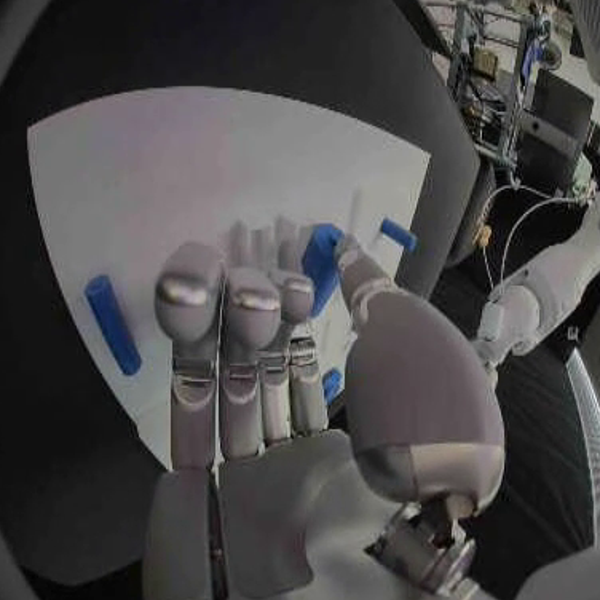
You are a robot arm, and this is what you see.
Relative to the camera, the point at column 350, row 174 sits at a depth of 18.3 cm.
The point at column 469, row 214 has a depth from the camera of 98.4 cm.
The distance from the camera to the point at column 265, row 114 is 11.8 cm.
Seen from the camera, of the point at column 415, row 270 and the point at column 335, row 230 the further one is the point at column 415, row 270.
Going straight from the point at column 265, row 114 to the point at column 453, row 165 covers 41.7 cm.
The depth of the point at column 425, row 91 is 18.9 cm.
